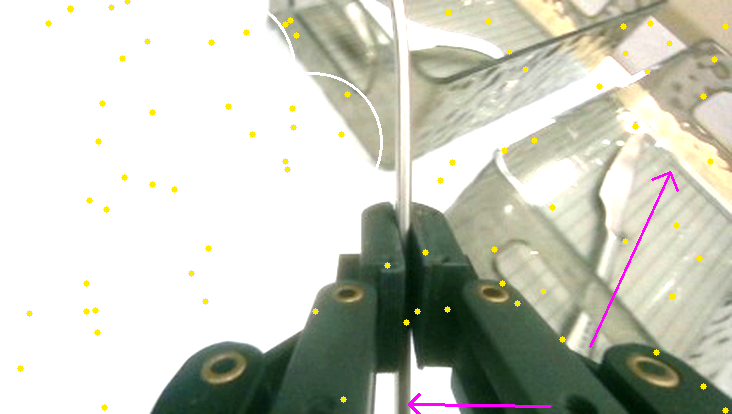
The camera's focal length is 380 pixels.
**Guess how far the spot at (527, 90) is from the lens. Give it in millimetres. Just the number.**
262

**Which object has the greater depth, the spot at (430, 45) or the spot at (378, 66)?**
spot at (430, 45)

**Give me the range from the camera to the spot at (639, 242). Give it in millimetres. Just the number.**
262

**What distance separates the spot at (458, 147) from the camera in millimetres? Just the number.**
260

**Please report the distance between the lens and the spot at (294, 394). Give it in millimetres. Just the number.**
48

